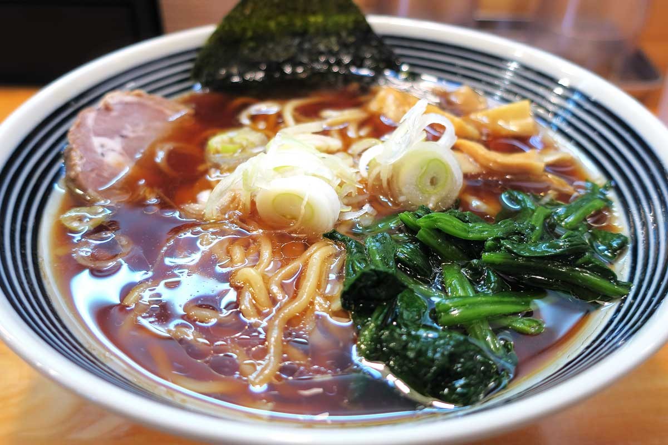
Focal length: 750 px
Of the yellow wavy noodle at (289, 313) and pixel (599, 161), the one nearer the lens is the yellow wavy noodle at (289, 313).
The z-distance from the camera to the sliced green onion at (298, 204) is 24.7 centimeters.
From where the picture was taken, the sliced chashu pork is about 28.5 centimeters away.
Between the spinach leaf at (441, 364) and pixel (237, 80), the more distant from the lens is pixel (237, 80).
The difference in camera distance, pixel (161, 70) minus pixel (166, 257), is 8.5 centimeters.
